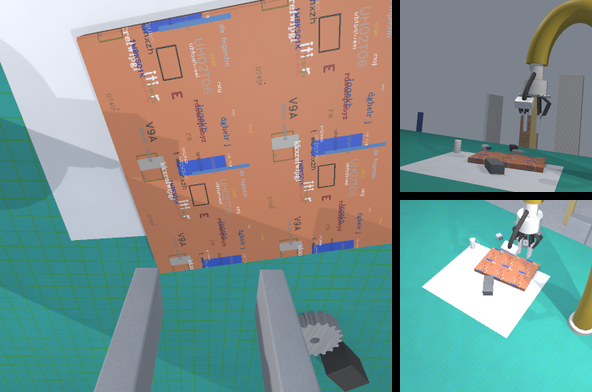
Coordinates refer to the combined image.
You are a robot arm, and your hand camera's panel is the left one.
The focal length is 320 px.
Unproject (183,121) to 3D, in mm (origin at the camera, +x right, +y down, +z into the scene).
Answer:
(-7, -40, 174)

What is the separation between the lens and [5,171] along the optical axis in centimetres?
21.2

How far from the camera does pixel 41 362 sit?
0.33 m

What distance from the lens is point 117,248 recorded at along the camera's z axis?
0.24 meters

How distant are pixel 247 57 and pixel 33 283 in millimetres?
235

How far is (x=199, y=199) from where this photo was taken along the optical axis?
0.656ft

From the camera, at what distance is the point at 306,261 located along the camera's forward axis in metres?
0.24

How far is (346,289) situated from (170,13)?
0.781 ft

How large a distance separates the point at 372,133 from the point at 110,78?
14.3cm

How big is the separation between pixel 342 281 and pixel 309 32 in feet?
0.63

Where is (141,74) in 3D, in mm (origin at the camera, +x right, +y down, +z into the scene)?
(-27, -61, 162)

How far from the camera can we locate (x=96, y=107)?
7.35 inches

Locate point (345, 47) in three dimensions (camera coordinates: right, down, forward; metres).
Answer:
(0.072, -0.071, 0.151)

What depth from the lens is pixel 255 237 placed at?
0.21m

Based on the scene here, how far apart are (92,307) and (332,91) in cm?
24.7

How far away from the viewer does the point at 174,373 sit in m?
0.33

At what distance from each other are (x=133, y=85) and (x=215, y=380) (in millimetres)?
306

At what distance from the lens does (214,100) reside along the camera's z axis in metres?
0.17
